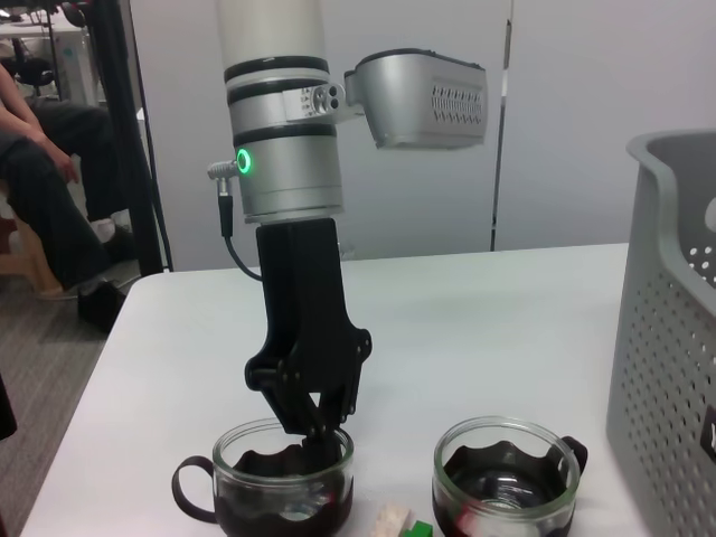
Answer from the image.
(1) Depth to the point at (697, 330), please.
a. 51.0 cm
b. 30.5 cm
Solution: b
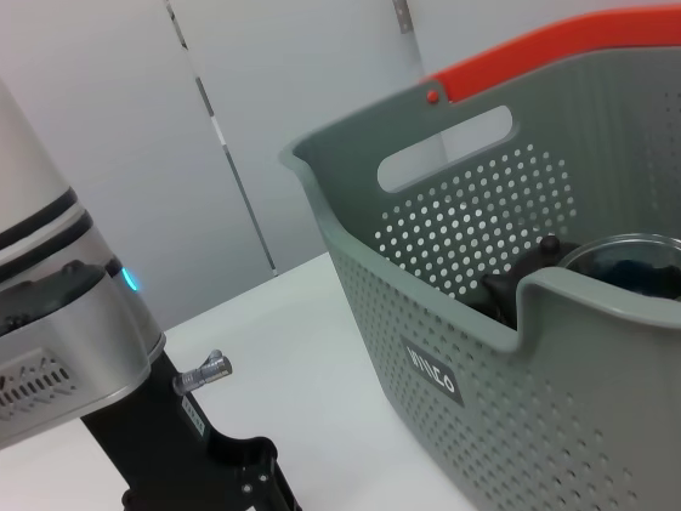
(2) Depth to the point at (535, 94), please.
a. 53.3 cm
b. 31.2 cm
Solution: a
